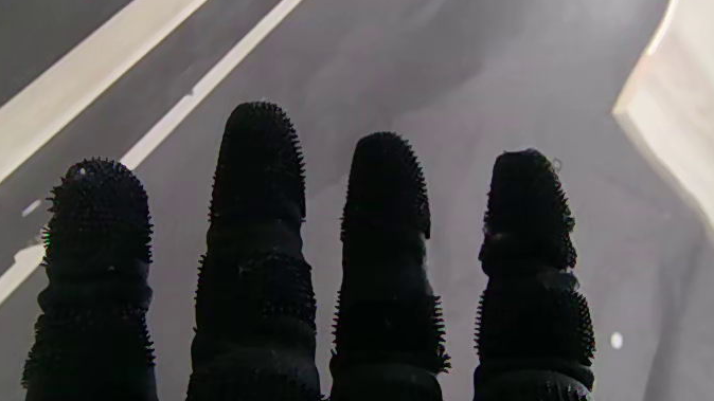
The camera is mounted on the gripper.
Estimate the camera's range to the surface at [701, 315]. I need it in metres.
approx. 0.845 metres
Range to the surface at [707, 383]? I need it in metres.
approx. 0.829 metres
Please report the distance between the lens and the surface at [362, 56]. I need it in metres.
approx. 0.597 metres
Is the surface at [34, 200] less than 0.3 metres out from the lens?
no
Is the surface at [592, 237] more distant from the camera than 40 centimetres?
yes
